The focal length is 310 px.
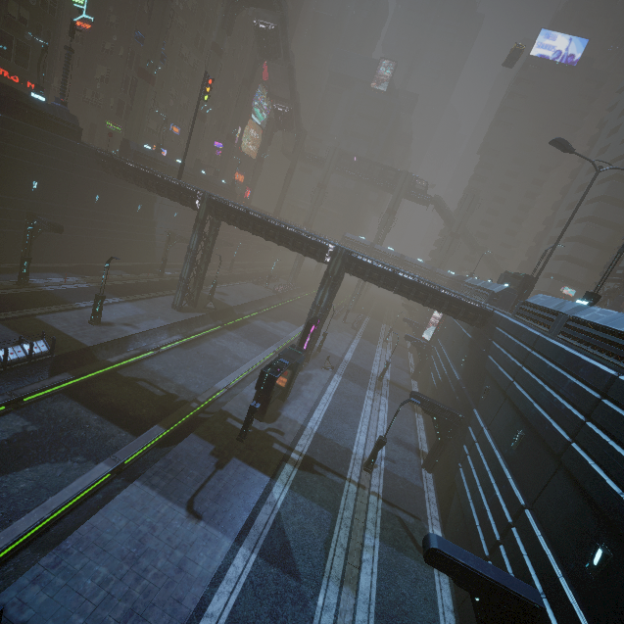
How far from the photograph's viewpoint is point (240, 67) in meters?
57.8

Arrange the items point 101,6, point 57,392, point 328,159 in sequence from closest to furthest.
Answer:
1. point 57,392
2. point 101,6
3. point 328,159

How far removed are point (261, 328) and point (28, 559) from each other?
29.6 metres

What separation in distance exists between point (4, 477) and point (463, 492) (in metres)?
21.4

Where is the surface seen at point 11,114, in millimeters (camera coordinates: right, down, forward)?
(-23292, -15306, 24249)

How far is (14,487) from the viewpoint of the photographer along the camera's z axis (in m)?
12.6

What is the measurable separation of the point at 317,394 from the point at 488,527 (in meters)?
15.2

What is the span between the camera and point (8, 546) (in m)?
10.3

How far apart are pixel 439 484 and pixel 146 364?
73.1ft

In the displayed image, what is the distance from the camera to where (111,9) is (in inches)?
1517

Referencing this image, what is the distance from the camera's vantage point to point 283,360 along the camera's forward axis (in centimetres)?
1687

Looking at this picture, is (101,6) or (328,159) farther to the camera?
(328,159)

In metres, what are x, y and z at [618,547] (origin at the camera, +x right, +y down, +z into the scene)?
(8.24, 6.33, 8.43)

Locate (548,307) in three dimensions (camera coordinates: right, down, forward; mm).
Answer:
(13465, -271, 17919)

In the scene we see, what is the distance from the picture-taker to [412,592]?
535 inches

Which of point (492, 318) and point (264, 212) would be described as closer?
point (492, 318)

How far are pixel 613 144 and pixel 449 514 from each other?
201 feet

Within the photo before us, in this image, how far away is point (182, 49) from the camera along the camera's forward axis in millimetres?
47729

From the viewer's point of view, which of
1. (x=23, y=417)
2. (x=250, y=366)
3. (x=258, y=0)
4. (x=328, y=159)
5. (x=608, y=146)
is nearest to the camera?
(x=23, y=417)

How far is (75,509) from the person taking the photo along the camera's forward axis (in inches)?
499

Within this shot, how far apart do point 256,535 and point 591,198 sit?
204 feet

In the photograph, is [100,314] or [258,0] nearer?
[100,314]

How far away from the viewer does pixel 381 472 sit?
20269 millimetres
